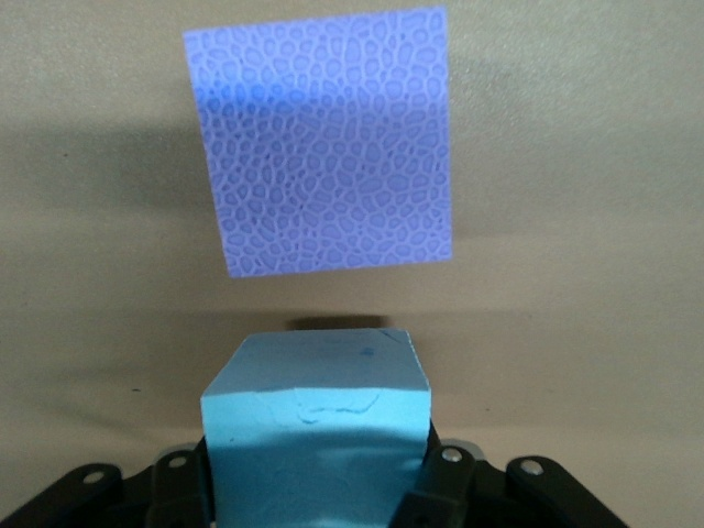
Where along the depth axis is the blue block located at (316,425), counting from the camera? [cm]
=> 11.2 cm
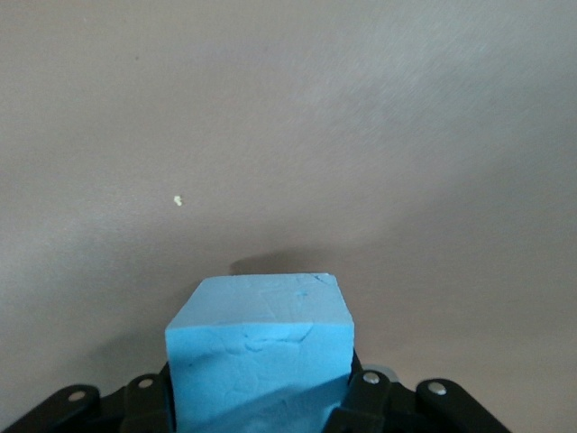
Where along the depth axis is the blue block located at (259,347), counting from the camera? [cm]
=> 10.8 cm
